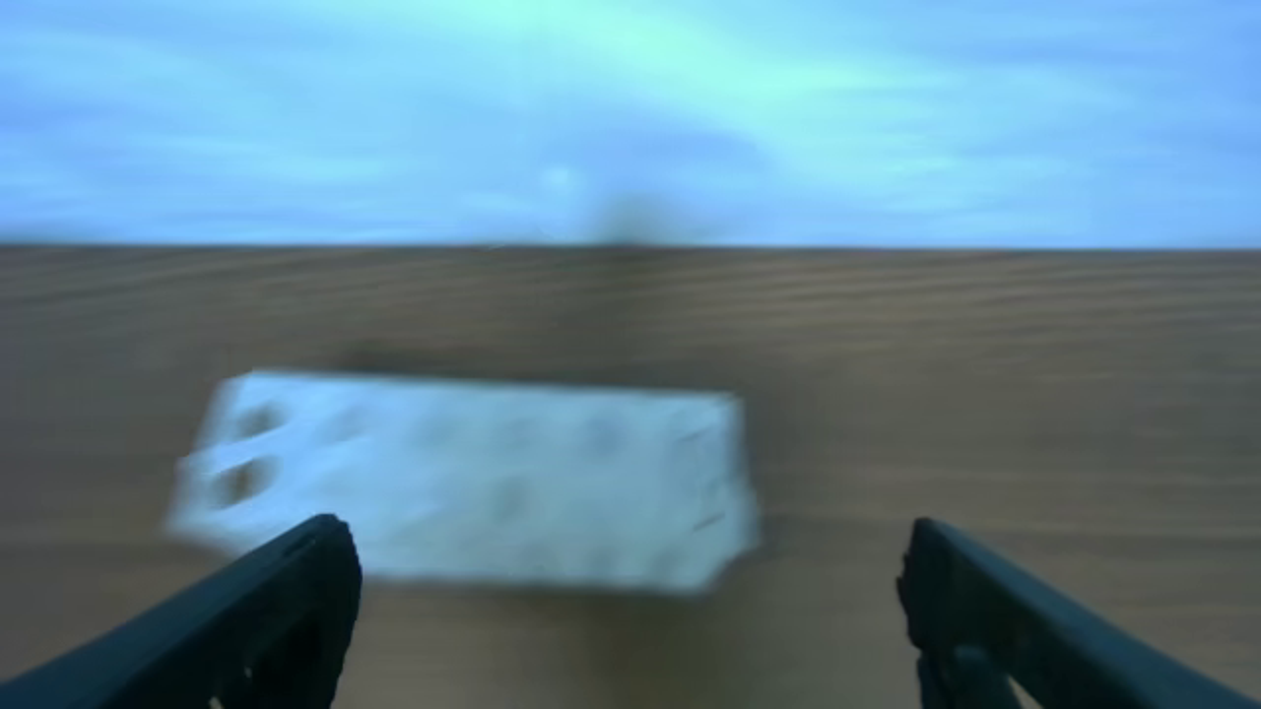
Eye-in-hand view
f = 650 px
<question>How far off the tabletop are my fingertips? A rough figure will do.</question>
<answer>~200mm</answer>
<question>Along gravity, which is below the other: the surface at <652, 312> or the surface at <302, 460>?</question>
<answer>the surface at <652, 312></answer>
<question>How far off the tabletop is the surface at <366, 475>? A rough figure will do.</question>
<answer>~88mm</answer>
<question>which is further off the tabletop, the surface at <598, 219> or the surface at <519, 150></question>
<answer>the surface at <519, 150></answer>
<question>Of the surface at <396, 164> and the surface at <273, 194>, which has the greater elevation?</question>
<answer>the surface at <396, 164></answer>
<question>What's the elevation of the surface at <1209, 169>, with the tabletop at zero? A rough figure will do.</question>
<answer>~65mm</answer>
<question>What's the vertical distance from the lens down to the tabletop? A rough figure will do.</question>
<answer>~299mm</answer>
